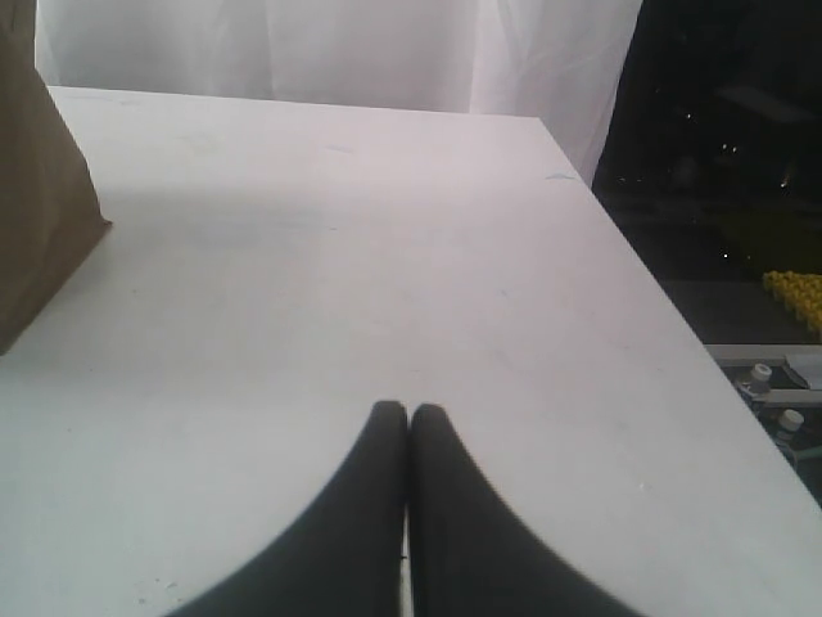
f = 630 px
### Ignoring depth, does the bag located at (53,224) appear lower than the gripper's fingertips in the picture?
no

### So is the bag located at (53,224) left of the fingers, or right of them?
left

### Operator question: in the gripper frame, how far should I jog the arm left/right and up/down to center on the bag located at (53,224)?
left 22 cm and down 3 cm

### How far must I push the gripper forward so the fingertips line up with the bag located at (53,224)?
about 28 cm

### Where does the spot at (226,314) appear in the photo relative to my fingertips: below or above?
above

